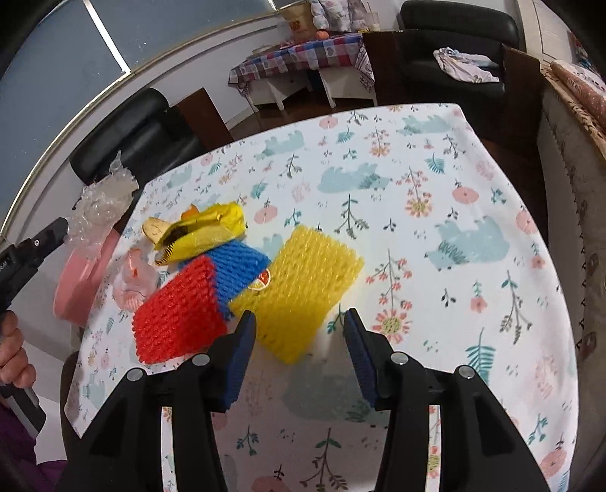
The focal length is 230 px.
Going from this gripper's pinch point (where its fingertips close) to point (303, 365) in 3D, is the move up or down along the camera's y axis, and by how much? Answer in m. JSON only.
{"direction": "down", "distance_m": 0.025}

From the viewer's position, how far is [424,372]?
0.214 feet

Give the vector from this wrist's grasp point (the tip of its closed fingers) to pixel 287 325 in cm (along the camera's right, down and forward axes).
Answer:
(-0.9, 0.3, 0.2)

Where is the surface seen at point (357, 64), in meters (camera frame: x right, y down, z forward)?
(0.307, -1.068, 0.934)

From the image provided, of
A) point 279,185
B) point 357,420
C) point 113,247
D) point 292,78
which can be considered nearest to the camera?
point 357,420

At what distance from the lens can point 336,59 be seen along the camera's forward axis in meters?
1.008

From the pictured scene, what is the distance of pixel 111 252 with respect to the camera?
280mm

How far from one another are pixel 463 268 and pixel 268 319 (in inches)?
4.91

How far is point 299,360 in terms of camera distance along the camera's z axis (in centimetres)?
12.5

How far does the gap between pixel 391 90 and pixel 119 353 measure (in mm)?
1452

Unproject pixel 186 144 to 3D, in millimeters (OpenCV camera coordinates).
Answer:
(-601, -587, 1001)

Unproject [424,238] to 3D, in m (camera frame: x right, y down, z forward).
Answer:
(0.082, -0.012, 0.140)

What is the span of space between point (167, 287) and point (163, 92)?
1.926m

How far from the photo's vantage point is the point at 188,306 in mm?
146

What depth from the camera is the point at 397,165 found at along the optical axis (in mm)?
186

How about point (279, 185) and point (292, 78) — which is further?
point (292, 78)

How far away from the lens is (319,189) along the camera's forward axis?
19.9 cm

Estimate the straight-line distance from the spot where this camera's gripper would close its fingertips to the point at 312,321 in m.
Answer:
0.006

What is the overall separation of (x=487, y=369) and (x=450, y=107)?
0.287 metres

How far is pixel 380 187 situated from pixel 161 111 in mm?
1699

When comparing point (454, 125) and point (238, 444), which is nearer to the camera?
point (238, 444)

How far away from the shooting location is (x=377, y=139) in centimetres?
21.5

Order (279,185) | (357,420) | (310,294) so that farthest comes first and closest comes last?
(279,185), (310,294), (357,420)

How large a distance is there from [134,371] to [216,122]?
131.2 centimetres

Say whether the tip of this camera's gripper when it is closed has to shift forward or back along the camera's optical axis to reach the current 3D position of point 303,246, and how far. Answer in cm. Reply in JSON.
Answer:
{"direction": "forward", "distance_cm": 2.4}

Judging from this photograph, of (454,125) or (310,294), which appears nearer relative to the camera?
(310,294)

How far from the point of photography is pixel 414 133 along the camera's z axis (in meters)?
0.204
